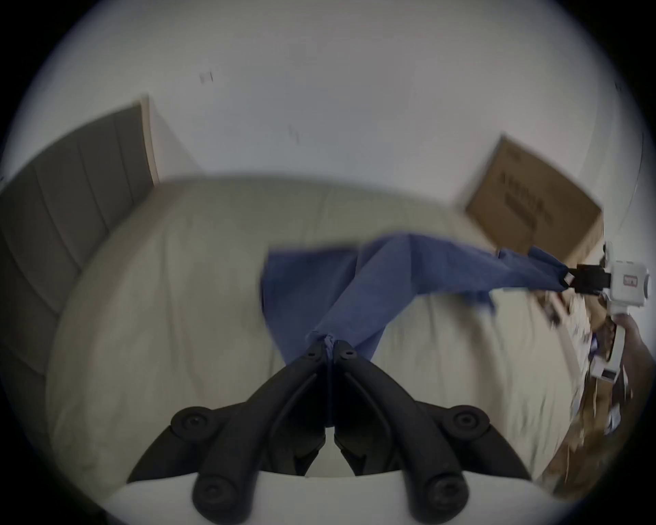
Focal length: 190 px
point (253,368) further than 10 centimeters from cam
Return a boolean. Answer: true
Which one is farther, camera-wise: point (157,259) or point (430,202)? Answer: point (430,202)
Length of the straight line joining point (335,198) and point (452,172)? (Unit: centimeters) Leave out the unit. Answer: 62.7
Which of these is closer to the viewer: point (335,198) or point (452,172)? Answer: point (335,198)
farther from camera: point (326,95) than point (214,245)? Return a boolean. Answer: true
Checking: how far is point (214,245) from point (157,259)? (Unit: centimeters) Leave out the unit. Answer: 12.8
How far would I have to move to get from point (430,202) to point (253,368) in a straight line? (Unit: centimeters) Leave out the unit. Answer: 90.0
